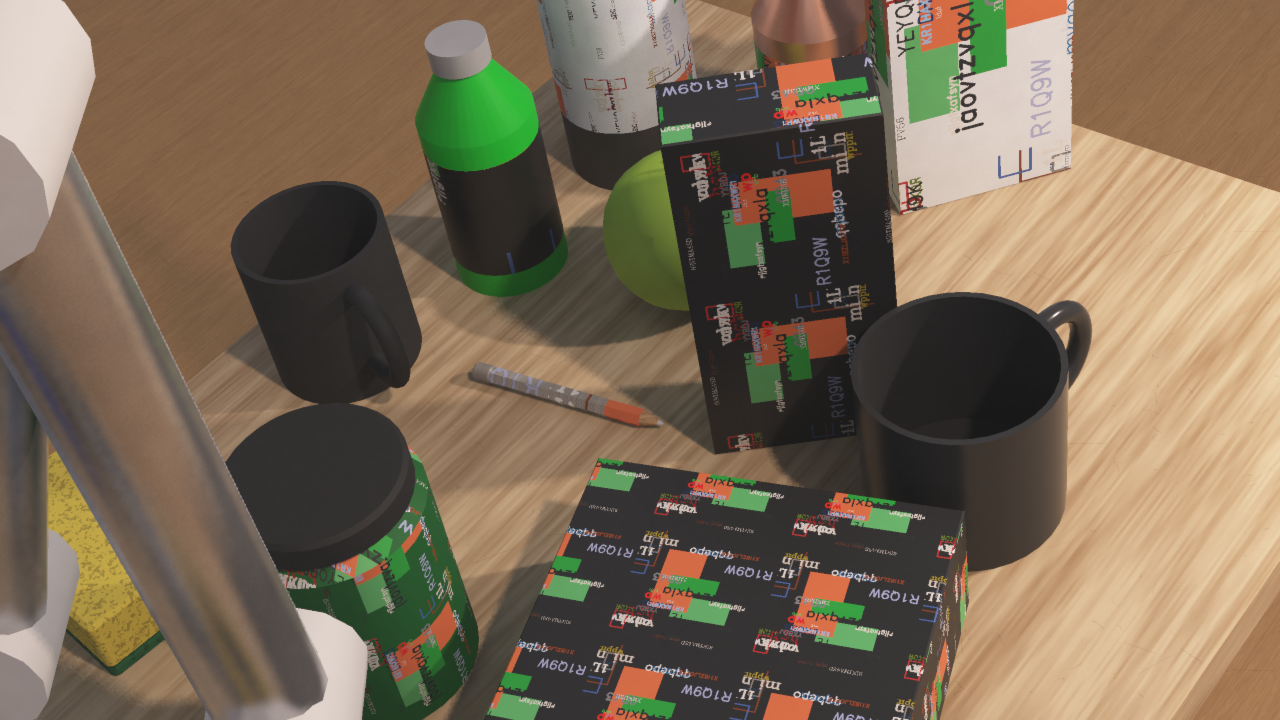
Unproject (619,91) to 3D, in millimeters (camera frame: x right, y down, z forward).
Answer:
(-11, -139, 977)

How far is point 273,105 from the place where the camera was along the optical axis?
2664 millimetres

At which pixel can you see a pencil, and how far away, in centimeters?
(564, 395), 91.0 centimeters

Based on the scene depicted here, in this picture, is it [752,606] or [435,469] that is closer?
[752,606]

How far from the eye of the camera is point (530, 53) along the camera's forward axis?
8.731 ft

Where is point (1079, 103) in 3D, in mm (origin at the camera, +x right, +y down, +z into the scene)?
(560, -327, 2403)

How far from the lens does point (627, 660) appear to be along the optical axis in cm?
72.7

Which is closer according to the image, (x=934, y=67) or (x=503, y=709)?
(x=503, y=709)

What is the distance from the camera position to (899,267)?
95.1 centimetres

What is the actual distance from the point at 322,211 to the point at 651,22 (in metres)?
0.19

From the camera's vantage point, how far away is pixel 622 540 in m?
0.77

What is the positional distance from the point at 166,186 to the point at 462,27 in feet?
5.75

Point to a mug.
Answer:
(333, 307)

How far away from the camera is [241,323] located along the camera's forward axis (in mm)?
2341

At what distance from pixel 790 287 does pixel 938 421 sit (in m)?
0.11

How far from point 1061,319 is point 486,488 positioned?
0.28 meters

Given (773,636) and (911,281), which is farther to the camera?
(911,281)

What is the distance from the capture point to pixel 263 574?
60.5 cm

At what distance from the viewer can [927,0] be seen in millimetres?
891
